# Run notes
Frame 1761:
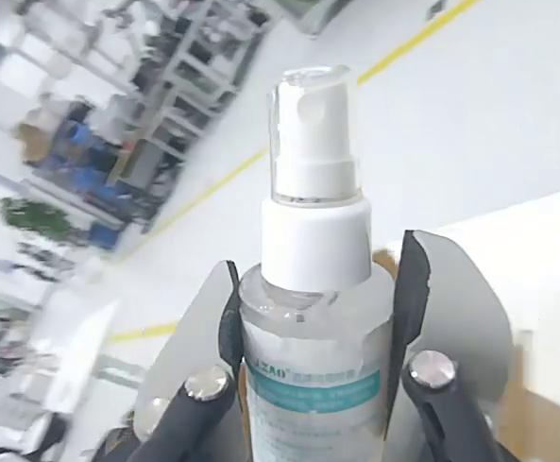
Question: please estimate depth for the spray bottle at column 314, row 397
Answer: Approximately 0.10 m.

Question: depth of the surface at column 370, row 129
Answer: Approximately 2.56 m.

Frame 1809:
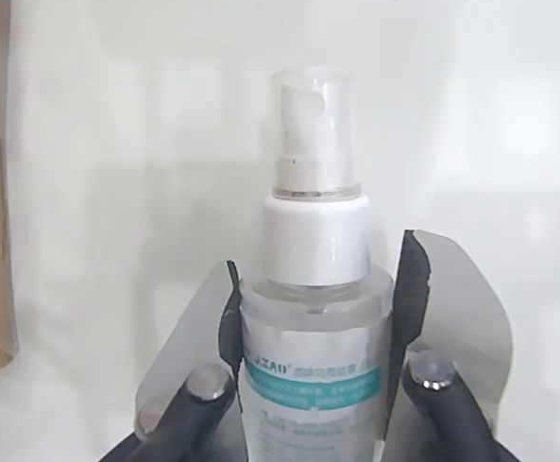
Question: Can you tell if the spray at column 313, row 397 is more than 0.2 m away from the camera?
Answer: Nope.

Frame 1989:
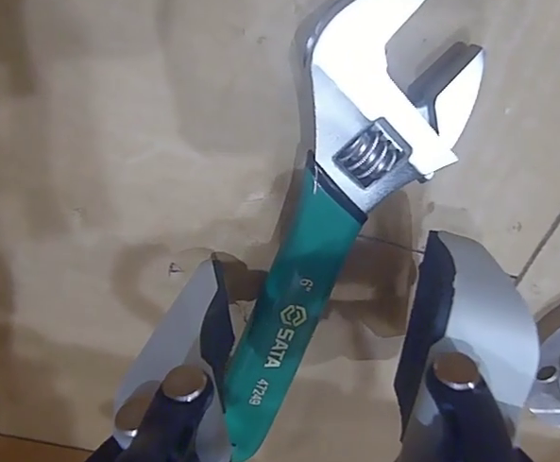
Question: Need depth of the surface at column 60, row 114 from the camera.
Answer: Approximately 0.11 m.

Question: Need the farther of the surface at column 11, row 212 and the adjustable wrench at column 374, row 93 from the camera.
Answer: The surface at column 11, row 212.

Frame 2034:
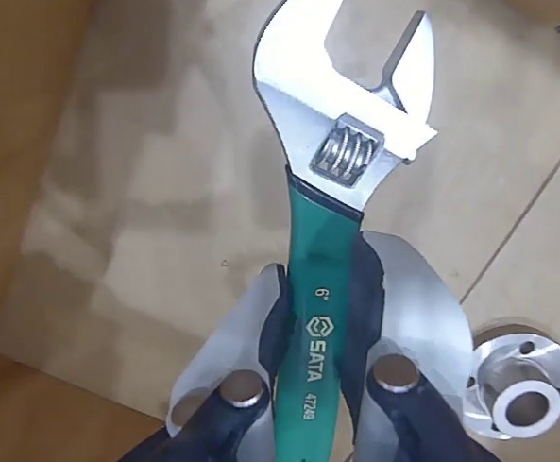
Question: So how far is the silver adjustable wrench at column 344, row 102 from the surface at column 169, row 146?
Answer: Approximately 0.09 m.

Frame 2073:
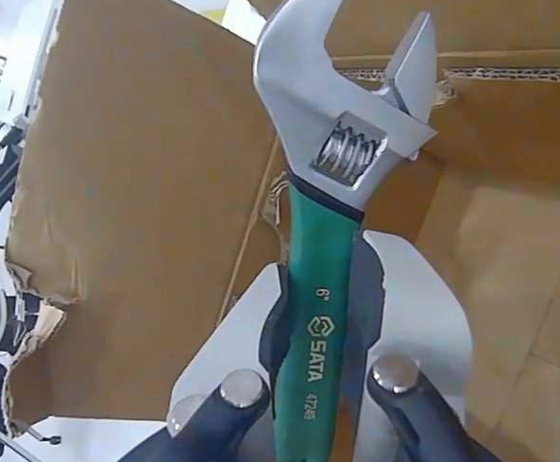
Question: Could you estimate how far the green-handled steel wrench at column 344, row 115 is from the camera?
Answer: Approximately 0.11 m.

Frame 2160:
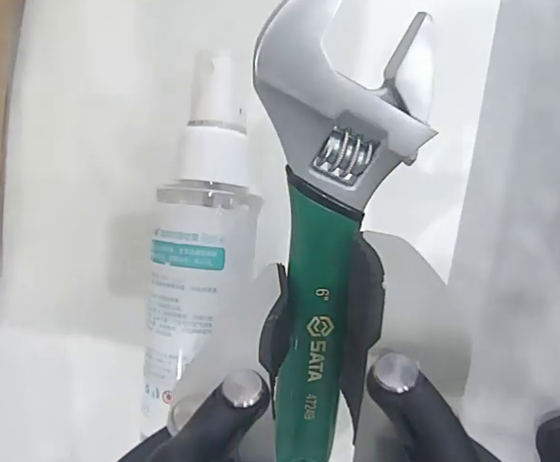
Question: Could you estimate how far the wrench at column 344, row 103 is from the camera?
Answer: Approximately 0.11 m.

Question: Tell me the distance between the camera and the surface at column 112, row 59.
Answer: Approximately 0.20 m.

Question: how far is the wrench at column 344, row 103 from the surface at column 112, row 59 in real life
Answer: Approximately 0.14 m.

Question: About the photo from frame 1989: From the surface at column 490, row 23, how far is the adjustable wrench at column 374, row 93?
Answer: Approximately 0.03 m.

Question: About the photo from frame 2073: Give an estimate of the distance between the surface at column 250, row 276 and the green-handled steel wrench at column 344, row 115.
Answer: Approximately 0.19 m.

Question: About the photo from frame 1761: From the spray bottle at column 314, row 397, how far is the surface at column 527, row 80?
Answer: Approximately 1.97 m.

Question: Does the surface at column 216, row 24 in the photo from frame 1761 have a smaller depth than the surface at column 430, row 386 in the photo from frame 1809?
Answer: Nope.

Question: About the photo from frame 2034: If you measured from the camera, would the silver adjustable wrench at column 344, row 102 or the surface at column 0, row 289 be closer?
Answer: The silver adjustable wrench at column 344, row 102.

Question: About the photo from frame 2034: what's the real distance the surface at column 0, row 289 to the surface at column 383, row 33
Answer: Approximately 0.18 m.

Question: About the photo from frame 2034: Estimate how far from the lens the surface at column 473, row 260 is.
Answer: Approximately 0.18 m.

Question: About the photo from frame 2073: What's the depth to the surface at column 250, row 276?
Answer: Approximately 0.29 m.

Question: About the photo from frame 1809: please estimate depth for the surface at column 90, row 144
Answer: Approximately 0.17 m.

